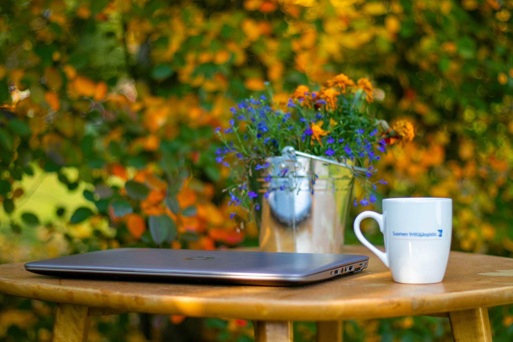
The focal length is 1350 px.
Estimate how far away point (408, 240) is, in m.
1.556
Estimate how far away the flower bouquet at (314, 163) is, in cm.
180.0
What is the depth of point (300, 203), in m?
1.777
